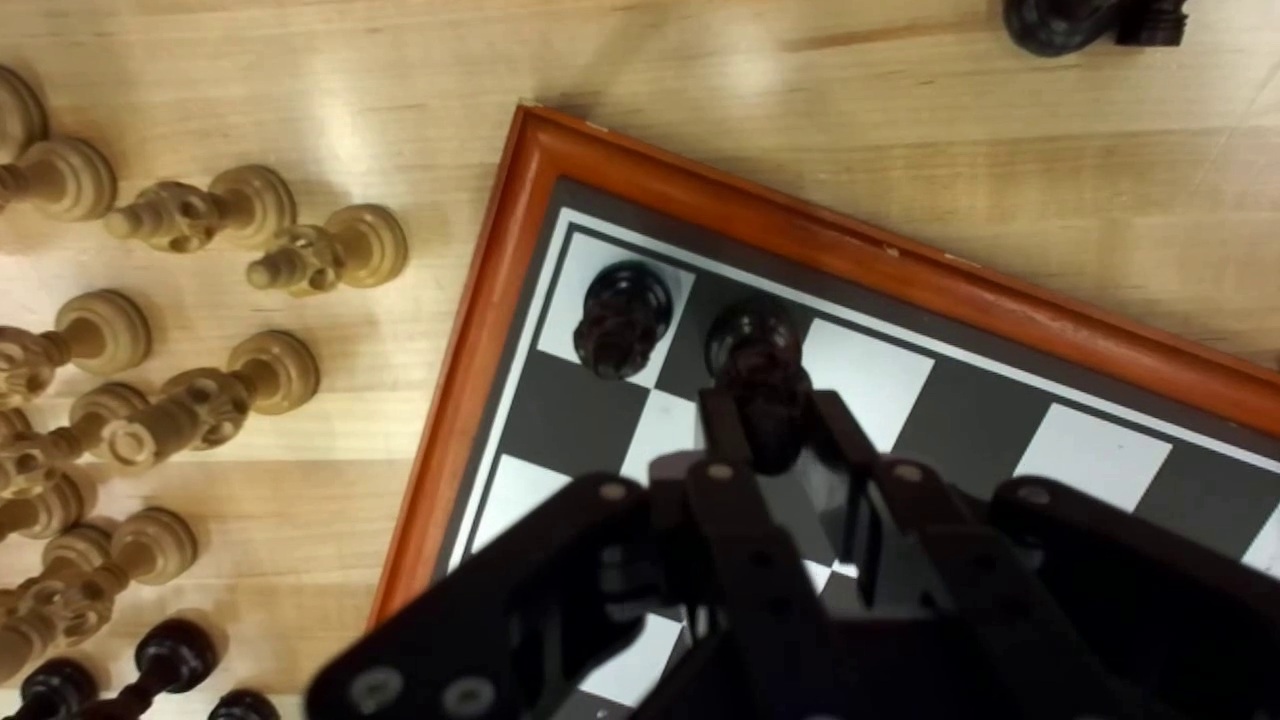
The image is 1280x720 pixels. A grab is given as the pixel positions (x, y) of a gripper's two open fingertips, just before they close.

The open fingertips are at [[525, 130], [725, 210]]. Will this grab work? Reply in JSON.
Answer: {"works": false, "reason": "misses"}

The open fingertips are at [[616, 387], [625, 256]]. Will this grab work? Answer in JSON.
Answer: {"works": true}

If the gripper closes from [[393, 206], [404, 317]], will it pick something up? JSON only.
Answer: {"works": false, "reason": "misses"}

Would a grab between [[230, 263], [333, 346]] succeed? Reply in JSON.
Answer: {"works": false, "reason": "slips"}

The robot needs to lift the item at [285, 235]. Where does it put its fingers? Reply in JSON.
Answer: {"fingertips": [[319, 202], [328, 313]]}

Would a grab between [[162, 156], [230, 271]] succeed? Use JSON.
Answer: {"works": true}

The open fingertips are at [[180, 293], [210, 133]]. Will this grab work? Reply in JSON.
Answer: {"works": true}

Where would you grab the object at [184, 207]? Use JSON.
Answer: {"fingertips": [[188, 268], [203, 161]]}

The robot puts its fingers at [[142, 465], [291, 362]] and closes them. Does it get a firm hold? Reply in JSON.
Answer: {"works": true}

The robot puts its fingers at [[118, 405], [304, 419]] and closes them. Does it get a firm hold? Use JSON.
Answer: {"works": true}

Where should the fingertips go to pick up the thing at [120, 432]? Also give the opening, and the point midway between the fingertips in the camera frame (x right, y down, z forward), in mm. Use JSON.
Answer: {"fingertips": [[148, 313], [259, 498]], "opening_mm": 64, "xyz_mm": [-133, 15, 224]}

